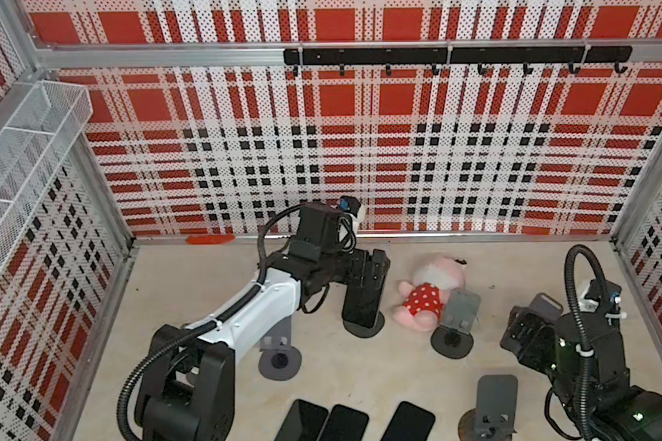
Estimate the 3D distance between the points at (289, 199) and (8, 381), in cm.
65.6
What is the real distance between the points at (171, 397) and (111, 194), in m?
0.76
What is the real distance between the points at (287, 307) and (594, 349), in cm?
37.3
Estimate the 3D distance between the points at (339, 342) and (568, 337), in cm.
54.8
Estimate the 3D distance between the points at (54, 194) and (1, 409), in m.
0.41
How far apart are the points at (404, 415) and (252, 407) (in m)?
0.28
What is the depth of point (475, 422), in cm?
86.4
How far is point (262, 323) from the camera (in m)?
0.64
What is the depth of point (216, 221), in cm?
125.5
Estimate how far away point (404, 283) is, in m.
1.11
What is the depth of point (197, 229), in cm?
127.4
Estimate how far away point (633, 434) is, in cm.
52.2
